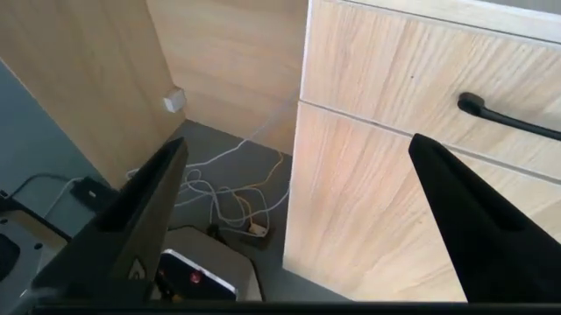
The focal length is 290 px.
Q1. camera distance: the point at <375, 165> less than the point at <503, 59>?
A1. No

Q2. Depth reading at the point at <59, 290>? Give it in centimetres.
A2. The depth is 6 cm.

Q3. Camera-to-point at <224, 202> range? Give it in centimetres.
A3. 119 cm, roughly.

